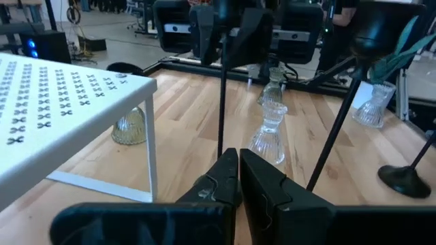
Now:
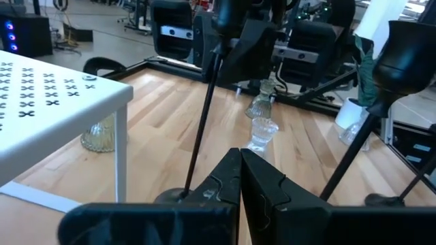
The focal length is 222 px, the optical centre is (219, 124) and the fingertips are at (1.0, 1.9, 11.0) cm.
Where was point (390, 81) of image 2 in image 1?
[365, 50]
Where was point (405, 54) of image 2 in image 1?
[373, 26]
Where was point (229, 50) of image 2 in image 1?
[232, 38]
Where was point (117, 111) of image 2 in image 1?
[145, 100]
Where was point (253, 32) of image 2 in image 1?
[251, 19]
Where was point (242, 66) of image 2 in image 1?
[245, 52]
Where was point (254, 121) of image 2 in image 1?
[264, 105]
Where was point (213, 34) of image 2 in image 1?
[210, 25]
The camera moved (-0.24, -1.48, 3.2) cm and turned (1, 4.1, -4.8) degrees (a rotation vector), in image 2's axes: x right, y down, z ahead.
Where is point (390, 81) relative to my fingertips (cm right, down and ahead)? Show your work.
In image 1: (365, 50)
Lens distortion: small
Corrected for the turn = (365, 50) rotated by (-1, -4.1, 4.8) degrees = (348, 69)
Parallax in x = 348 - 390 = -42 px
Pixels from centre = 348 - 219 = 129 px
Depth = (focal length × move right - pixels from centre × move ahead) / parallax = (222 × (-0.24) - 129 × 3.2) / (-42) = (-53.28 - 412.8) / (-42) = -466.08 / (-42) = 11.1 cm
Right of the camera ≈ 8.7 cm
Down from the camera ≈ -2.2 cm
Offset = (right, down, depth) - fingertips = (8.7, -2.2, 11.1) - (1.0, 1.9, 11.0) = (7.7, -4.1, 0.1) cm
Would the fingertips close on that exact spot? no
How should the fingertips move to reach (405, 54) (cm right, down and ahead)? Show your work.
In image 1: (373, 26)
Lens distortion: small
Corrected for the turn = (373, 26) rotated by (-1, -4.1, 4.8) degrees = (357, 47)
Parallax in x = 357 - 405 = -48 px
Pixels from centre = 357 - 219 = 138 px
Depth = (focal length × move right - pixels from centre × move ahead) / parallax = (222 × (-0.24) - 138 × 3.2) / (-48) = (-53.28 - 441.6) / (-48) = -494.88 / (-48) = 10.3 cm
Right of the camera ≈ 8.8 cm
Down from the camera ≈ -3.3 cm
Offset = (right, down, depth) - fingertips = (8.8, -3.3, 10.3) - (1.0, 1.9, 11.0) = (7.8, -5.2, -0.7) cm
Would the fingertips close on that exact spot? no
